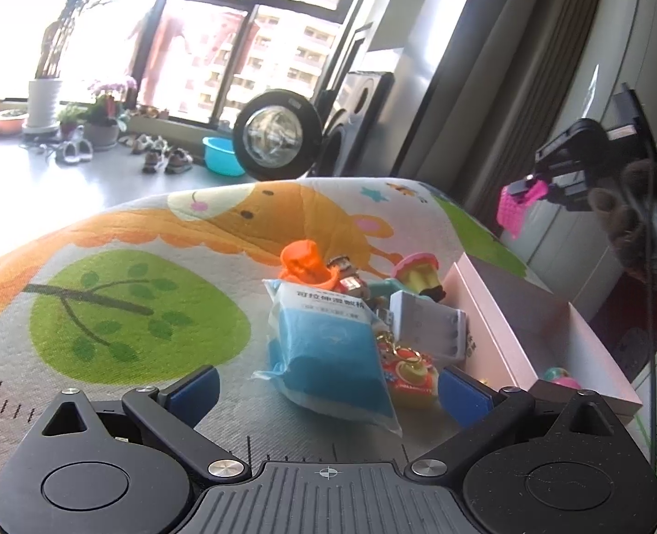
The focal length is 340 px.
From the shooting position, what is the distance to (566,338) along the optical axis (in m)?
0.37

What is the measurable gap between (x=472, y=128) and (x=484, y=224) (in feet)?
0.81

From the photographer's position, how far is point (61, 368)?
0.478ft

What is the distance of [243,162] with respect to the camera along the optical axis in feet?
5.59

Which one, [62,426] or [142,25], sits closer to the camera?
[62,426]

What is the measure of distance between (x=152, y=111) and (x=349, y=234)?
238.4 cm

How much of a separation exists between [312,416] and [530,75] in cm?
85.0

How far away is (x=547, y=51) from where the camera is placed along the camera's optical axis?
0.58m

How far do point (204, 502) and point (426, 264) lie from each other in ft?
1.07

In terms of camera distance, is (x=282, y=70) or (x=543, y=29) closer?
(x=543, y=29)

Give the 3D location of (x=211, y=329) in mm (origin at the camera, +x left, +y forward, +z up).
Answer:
(80, 225, -42)

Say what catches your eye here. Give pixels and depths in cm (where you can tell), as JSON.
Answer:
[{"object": "open pink box", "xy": [511, 322]}, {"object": "blue basin", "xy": [223, 156], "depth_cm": 194.8}, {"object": "blue packet", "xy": [331, 354], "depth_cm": 18.2}, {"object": "red-gold charm", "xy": [409, 372], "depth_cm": 22.4}, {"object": "cupcake toy", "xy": [419, 271], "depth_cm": 34.3}, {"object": "orange toy", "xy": [306, 262], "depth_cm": 30.0}]

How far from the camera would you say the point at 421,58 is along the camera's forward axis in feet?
2.62

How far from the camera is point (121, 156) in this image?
1804 millimetres

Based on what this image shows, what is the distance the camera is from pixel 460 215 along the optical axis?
620 millimetres

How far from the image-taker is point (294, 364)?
171mm

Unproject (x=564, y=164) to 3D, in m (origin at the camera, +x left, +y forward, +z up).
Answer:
(-0.225, 0.263, 0.101)
